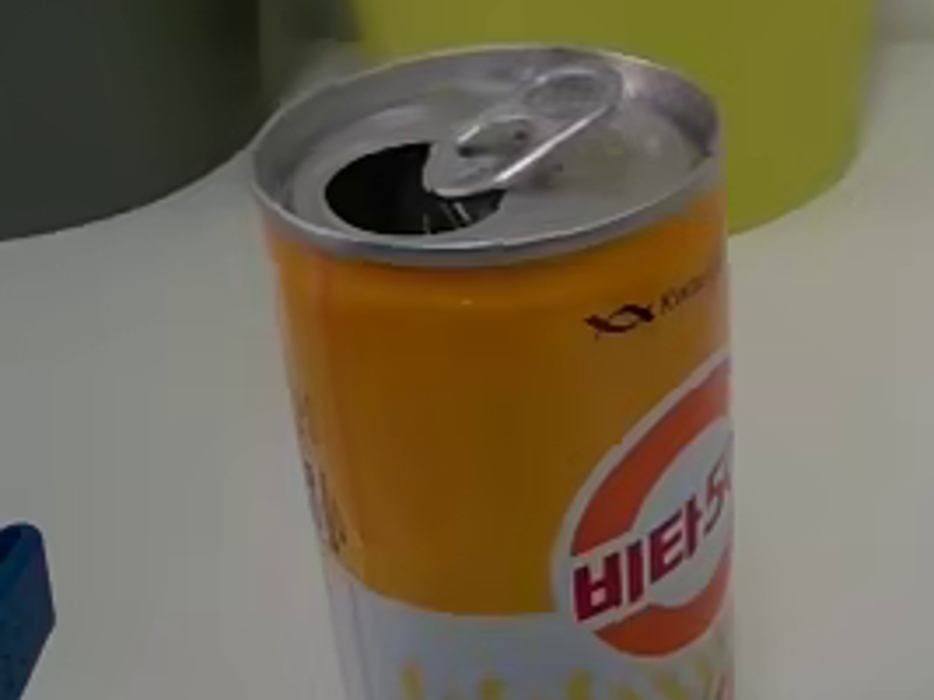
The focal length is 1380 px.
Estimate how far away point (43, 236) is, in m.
0.430
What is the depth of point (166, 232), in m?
0.426
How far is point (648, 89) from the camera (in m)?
0.155
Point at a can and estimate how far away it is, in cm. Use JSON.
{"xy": [508, 341], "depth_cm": 12.9}
